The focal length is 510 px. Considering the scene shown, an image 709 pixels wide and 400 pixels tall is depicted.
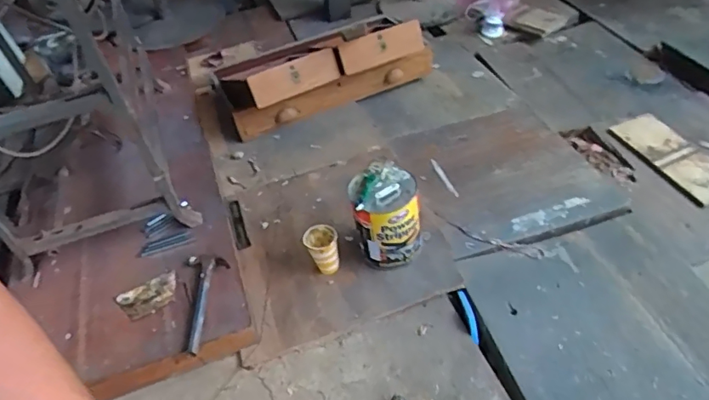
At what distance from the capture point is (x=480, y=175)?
154.2 cm

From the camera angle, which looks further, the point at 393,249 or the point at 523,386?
the point at 393,249

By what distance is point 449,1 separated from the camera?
2.418m

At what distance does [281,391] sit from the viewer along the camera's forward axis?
1.129 metres

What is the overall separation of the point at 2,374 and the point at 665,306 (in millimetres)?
1320

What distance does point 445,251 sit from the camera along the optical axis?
1.346 meters

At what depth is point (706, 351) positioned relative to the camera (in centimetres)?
109.7

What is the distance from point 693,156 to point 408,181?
1038 millimetres

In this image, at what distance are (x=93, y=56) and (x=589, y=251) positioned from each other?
1.271m

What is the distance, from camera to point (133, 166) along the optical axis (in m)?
1.663

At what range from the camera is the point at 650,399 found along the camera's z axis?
40.48 inches

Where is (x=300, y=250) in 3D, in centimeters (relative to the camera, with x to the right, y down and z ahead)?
(-14.6, 13.8, 140.4)

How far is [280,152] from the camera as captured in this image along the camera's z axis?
172.4cm

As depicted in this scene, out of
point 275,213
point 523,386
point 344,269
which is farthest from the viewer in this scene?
point 275,213

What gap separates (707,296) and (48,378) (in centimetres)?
141.6

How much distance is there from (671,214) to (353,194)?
3.140ft

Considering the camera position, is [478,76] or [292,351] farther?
[478,76]

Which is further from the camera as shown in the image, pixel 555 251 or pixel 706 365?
pixel 555 251

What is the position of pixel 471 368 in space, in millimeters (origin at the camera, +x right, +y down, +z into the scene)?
(257, 369, 1102)

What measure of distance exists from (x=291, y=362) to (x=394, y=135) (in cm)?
85.3

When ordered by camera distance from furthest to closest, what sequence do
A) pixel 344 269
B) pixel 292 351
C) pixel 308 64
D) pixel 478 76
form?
pixel 478 76
pixel 308 64
pixel 344 269
pixel 292 351

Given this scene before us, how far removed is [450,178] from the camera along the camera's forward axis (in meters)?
1.569

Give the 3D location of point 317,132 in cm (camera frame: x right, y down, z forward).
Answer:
(-12.6, -23.2, 178.1)
